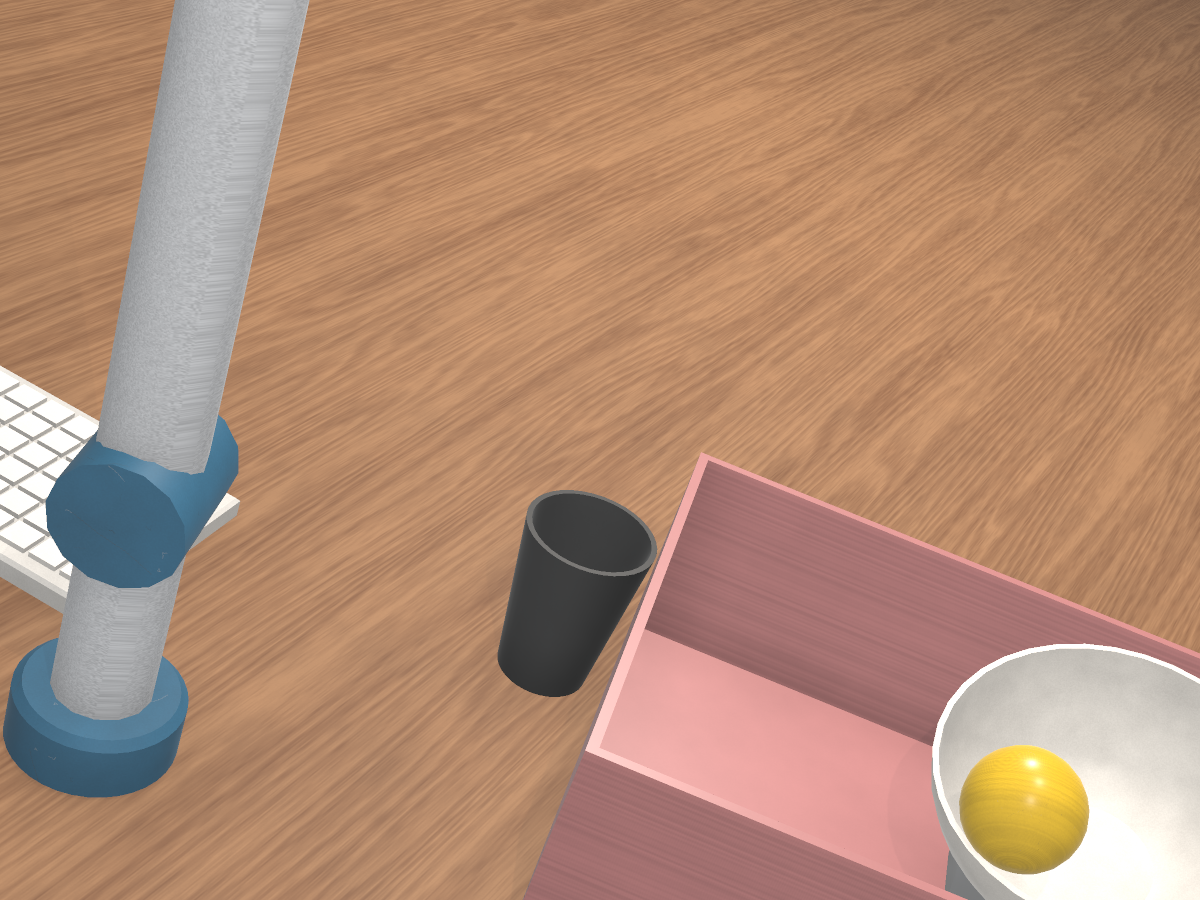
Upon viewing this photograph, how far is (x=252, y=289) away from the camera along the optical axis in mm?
1200

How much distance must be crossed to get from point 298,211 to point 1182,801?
73.3 centimetres

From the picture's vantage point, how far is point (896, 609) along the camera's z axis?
3.212 ft

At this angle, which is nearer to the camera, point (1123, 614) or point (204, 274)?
point (204, 274)

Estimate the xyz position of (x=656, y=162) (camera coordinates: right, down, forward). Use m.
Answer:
(0.049, -0.249, 1.582)

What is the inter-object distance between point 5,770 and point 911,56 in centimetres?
151.3

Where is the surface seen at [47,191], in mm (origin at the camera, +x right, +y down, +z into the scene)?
(-370, -173, 1223)

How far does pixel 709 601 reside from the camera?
100.4 centimetres

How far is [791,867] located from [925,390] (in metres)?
0.689

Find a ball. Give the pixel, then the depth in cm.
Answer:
(1024,809), 79.0 cm

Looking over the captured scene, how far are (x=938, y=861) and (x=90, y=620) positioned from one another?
446mm

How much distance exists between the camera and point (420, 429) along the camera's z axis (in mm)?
1125

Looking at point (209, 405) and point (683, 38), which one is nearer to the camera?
point (209, 405)

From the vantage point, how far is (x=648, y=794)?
0.748 m

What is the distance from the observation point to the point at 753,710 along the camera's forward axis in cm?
99.3

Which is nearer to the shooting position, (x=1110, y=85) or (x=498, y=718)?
(x=498, y=718)

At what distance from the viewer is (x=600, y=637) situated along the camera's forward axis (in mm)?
935

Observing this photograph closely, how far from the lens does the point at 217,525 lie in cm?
97.8
